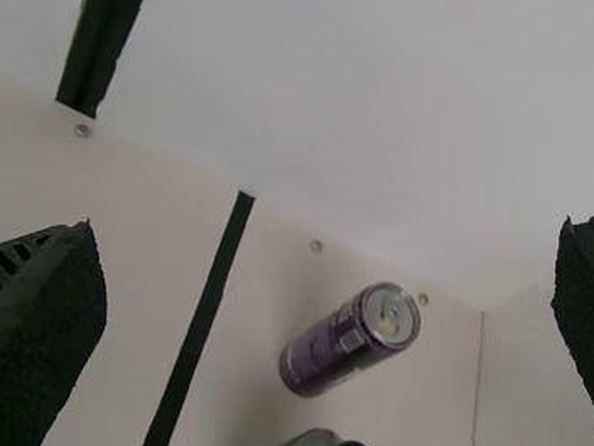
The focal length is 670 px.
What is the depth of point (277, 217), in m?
0.699
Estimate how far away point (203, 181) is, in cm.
67.1
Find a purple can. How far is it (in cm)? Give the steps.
Position in the image: (378, 323)
Edges: (331, 315), (366, 367)
Size in the image = √((366 - 331)² + (367 - 315)²) = 63 px
Physical size ≈ 5.0 cm
Distance from the camera = focal length × physical size / size in the image = 670 × 5.0 / 63 = 53.2 cm
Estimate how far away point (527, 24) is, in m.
0.487
